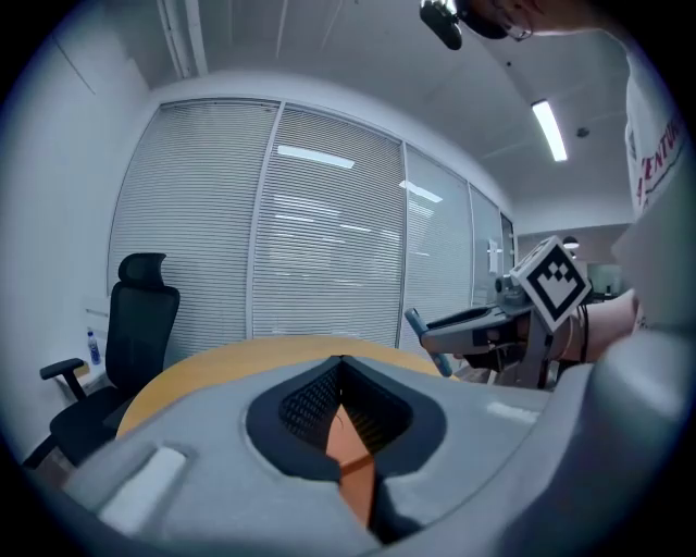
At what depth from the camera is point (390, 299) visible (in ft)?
4.014

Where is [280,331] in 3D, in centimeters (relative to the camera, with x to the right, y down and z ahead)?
(-40.2, 33.1, 92.5)

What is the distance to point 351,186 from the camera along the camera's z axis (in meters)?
1.084

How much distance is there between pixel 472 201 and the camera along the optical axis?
1.699 m

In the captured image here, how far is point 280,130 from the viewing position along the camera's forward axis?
2.867 ft

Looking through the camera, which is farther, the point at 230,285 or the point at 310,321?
the point at 310,321

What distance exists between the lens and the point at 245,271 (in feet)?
2.802

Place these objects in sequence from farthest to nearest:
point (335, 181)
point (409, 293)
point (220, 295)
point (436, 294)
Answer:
point (436, 294)
point (409, 293)
point (335, 181)
point (220, 295)

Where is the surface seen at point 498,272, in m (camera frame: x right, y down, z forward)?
(2.334, -0.062, 1.996)

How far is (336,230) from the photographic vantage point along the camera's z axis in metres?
1.051

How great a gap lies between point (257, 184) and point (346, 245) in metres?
0.688

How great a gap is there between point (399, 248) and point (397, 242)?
0.178ft

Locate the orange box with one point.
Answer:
(351,462)

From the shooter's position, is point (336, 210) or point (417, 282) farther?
point (417, 282)

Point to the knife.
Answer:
(427, 339)

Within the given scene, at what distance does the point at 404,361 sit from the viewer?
0.633m

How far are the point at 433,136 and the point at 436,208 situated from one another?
1.011 meters

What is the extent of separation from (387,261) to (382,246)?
12.1 centimetres

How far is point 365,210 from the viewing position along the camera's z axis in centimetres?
112.9
